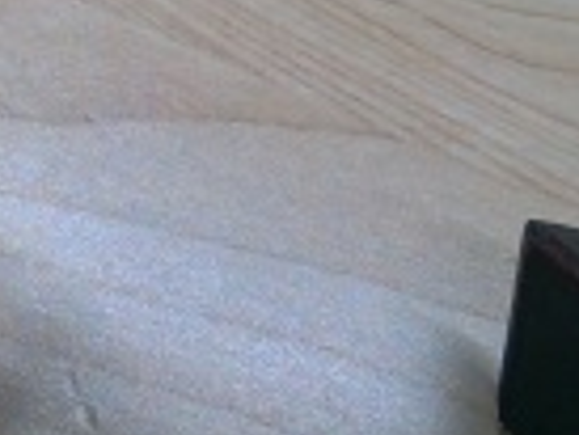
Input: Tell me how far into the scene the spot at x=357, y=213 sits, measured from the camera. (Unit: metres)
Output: Somewhere near 0.121 metres.
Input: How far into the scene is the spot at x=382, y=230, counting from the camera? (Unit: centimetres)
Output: I'd estimate 12.0 centimetres.
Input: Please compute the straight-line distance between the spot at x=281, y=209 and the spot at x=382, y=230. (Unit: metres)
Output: ~0.013 metres
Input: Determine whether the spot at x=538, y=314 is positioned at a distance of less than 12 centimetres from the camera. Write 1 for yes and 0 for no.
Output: 1
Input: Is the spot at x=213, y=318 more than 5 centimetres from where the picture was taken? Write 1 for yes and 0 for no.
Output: 1
